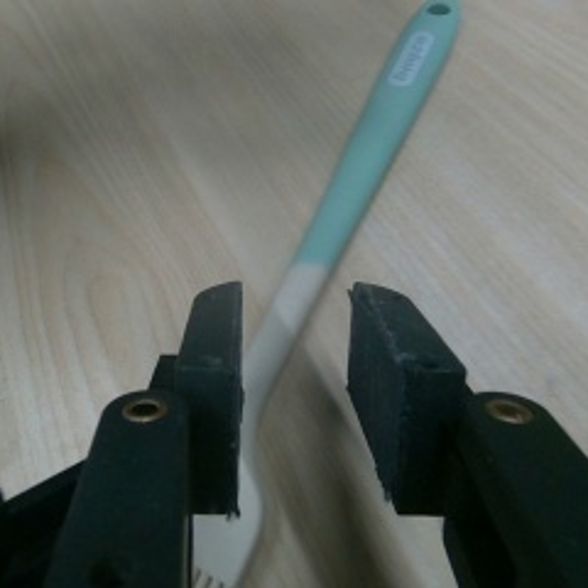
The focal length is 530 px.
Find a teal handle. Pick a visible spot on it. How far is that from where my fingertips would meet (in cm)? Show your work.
Where the fingertips would meet: pixel (293, 324), depth: about 11.2 cm
Teal handle: pixel (420, 52), depth: about 15.3 cm
Forward = object depth - fingertip depth = 15.3 - 11.2 = 4.1 cm
Right of the fingertips: about 4.0 cm
Down from the fingertips: about -7.6 cm
Straight-line distance = sqrt(forward^2 + right^2 + down^2) = sqrt(4.1^2 + 4.0^2 + (-7.6)^2) = 9.5 cm
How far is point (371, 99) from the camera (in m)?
0.151
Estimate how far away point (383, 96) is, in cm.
14.8
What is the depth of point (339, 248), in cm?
13.1
